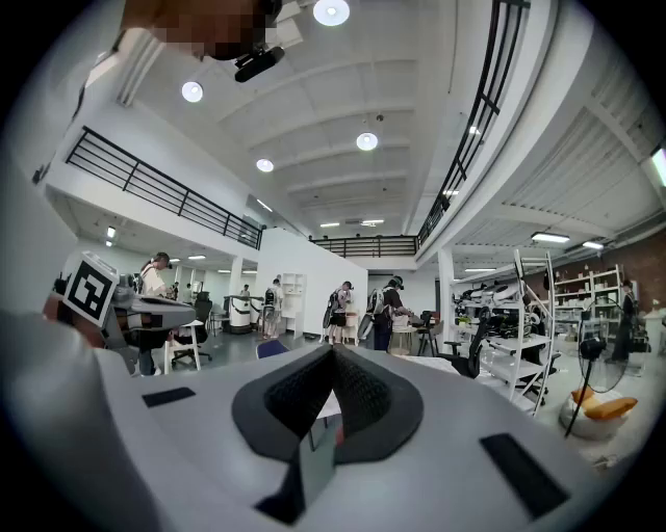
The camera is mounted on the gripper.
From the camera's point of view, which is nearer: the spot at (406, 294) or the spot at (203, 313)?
The spot at (203, 313)
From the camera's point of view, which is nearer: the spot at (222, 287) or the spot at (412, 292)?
The spot at (412, 292)
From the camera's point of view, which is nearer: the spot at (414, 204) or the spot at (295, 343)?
The spot at (295, 343)
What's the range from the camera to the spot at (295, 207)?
8.02 m
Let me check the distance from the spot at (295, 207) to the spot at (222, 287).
6.25 m
